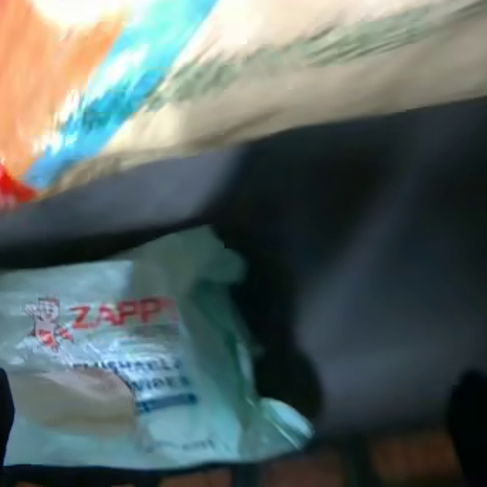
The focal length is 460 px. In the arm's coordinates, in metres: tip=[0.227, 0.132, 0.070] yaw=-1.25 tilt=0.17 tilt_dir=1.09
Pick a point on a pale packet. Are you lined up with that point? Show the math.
Pale packet: at (98, 351)
Where the gripper would land: (247, 280)
Error right in the picture ≈ -0.038 m
Error up in the picture ≈ -0.010 m
Picture right, in the arm's axes = (cos(yaw), sin(yaw)) = (cos(-1.25), sin(-1.25)) = (0.315, -0.949)
Picture up, in the arm's axes = (-sin(yaw), cos(yaw)) = (0.949, 0.315)
Move = error right · picture right + error up · picture up = -0.038 · (0.315, -0.949) + (-0.010) · (0.949, 0.315) = (-0.021, 0.033) m
Goal = tip + move = (0.227, 0.132) + (-0.021, 0.033) = (0.206, 0.165) m
Distance to move = √((-0.021)² + 0.033²) = 0.039 m
Lined up (within 0.02 m)? 0.039 ≥ 0.02, so no
